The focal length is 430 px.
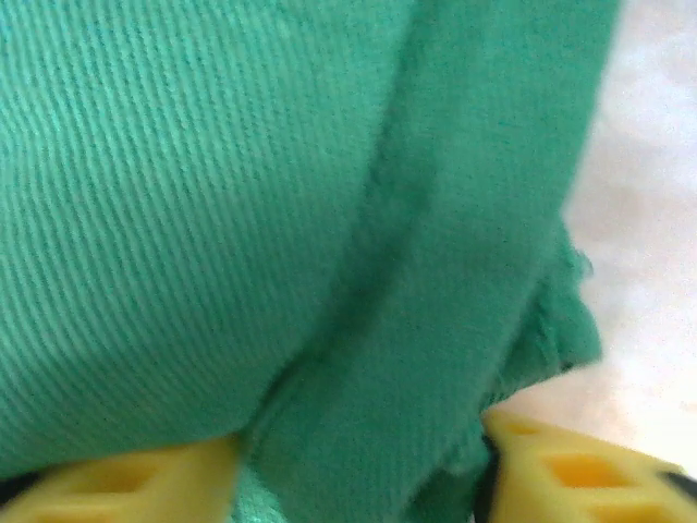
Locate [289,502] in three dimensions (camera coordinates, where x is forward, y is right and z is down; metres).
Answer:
(0.068, -0.010, 0.038)

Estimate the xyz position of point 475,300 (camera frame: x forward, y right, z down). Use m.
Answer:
(0.063, 0.019, 0.005)

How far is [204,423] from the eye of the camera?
0.220 ft

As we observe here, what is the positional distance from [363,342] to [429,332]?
1.0cm

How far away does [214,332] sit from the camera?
60 millimetres

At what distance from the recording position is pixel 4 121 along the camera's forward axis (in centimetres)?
5.0

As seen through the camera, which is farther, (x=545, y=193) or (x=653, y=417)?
(x=653, y=417)

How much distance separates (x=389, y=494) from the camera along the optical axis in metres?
0.065

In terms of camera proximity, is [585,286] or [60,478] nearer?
[60,478]

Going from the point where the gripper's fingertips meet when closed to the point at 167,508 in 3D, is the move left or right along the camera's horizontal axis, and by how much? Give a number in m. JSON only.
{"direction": "left", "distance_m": 0.028}

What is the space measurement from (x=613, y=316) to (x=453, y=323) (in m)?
0.043

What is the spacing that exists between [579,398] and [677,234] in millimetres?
37

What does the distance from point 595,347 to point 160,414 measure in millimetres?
72

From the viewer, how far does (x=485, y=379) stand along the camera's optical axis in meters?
0.067

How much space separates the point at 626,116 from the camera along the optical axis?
7.6 centimetres

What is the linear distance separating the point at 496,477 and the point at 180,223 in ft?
0.225

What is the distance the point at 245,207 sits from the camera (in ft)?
0.182

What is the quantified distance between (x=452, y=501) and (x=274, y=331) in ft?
0.156

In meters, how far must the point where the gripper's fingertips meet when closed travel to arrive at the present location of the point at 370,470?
0.029

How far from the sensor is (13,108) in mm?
50

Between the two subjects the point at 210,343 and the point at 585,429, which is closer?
the point at 210,343

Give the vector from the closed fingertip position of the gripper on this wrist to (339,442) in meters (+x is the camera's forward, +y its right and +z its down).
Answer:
(-0.028, -0.002, -0.008)

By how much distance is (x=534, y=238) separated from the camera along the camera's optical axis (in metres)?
0.062

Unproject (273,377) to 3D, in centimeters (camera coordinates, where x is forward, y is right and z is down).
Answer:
(6.8, -1.2, 1.8)
